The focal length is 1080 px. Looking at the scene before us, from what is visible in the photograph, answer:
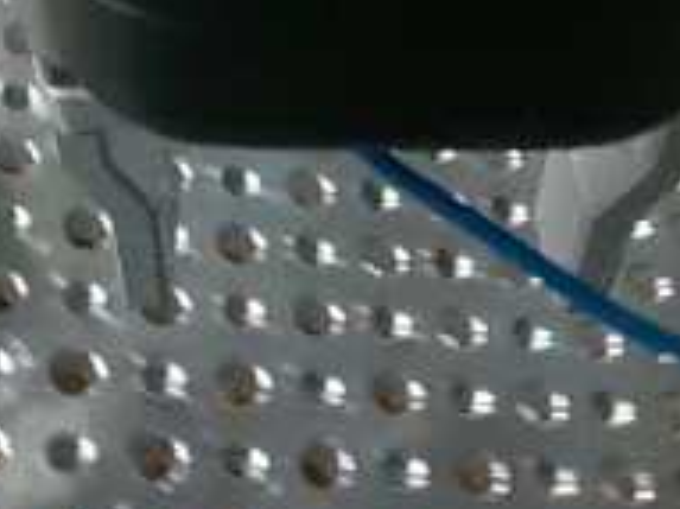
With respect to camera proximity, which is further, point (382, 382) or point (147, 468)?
point (382, 382)

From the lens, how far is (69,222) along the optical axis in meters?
0.194

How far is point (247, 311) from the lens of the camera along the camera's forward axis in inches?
7.69

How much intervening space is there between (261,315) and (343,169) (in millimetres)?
38

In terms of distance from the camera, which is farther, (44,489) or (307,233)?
(307,233)

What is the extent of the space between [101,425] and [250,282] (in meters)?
0.039

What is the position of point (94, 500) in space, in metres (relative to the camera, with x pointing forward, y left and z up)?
(0.170, 0.039, -0.039)

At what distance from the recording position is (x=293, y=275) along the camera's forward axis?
7.90 inches

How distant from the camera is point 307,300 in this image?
0.200 m

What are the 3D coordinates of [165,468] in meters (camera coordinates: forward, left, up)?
(0.176, 0.028, -0.035)

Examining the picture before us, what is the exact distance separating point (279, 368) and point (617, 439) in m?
0.065

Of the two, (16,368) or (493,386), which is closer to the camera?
(16,368)

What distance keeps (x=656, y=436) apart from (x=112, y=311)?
104mm

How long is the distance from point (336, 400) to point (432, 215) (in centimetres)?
4.6

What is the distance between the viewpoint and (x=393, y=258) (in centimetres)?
21.0

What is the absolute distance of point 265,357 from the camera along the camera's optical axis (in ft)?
0.626

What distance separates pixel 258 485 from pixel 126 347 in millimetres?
32

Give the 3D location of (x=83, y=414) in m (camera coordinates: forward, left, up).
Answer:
(0.176, 0.042, -0.026)

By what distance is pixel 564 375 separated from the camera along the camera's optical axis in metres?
0.208

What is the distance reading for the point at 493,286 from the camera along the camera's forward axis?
0.213 m

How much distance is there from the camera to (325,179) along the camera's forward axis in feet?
0.702
